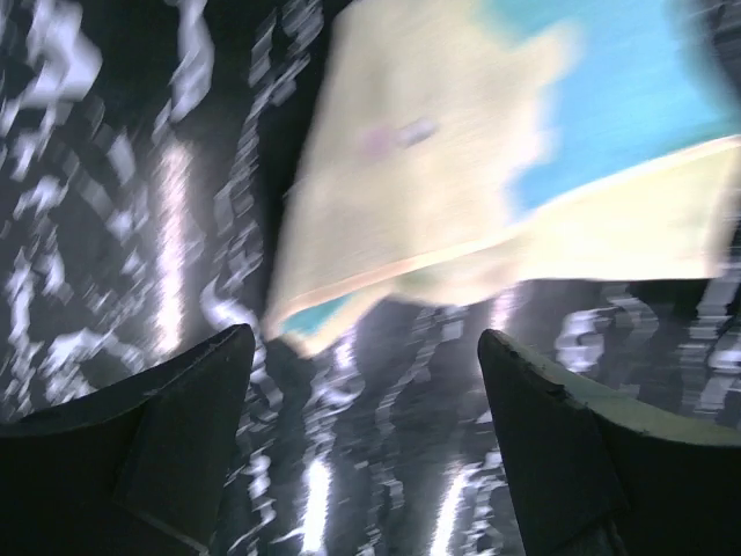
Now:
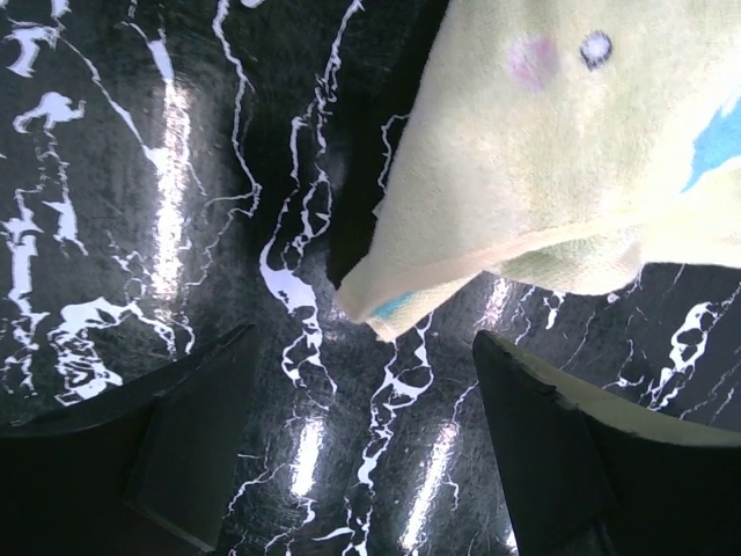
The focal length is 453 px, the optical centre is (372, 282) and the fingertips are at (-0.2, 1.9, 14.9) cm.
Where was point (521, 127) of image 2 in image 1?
[373, 187]
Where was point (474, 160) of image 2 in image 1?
[341, 212]
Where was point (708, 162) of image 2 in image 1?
[533, 200]
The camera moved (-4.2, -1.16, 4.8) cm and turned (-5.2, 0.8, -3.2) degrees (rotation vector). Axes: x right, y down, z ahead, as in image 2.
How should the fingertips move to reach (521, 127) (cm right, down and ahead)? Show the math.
In image 1: (373, 187)
Lens distortion: small
Corrected for the turn = (373, 187) rotated by (5.2, -0.8, 3.2) degrees = (373, 143)
Shift in x = 373 - 521 = -148 px
Pixels from centre = 373 - 372 = 1 px
Depth = (focal length * move right - pixels from centre * move ahead) / shift = (453 * (-4.2) - 1 * 4.8) / (-148) = (-1902.6 - 4.8) / (-148) = -1907.4 / (-148) = 12.9 cm
Right of the camera = (x - centre x) * depth / focal length = (521 - 372) * 12.9 / 453 = 4.2 cm
Down from the camera = (y - centre y) * depth / focal length = (127 - 282) * 12.9 / 453 = -4.4 cm
From the fingertips = (right, down, depth) - fingertips = (4.2, -4.4, 12.9) - (-0.2, 1.9, 14.9) = (4.4, -6.3, -2.0) cm
Between the fingers? no
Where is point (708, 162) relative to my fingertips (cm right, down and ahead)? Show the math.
In image 1: (533, 200)
Lens distortion: small
Corrected for the turn = (533, 200) rotated by (5.2, -0.8, 3.2) degrees = (535, 166)
Shift in x = 535 - 708 = -173 px
Pixels from centre = 535 - 372 = 163 px
Depth = (focal length * move right - pixels from centre * move ahead) / shift = (453 * (-4.2) - 163 * 4.8) / (-173) = (-1902.6 - 782.4) / (-173) = -2685 / (-173) = 15.5 cm
Right of the camera ~ 11.7 cm
Down from the camera ~ -4.2 cm
From the fingertips = (right, down, depth) - fingertips = (11.7, -4.2, 15.5) - (-0.2, 1.9, 14.9) = (11.9, -6.1, 0.6) cm
Between the fingers? no
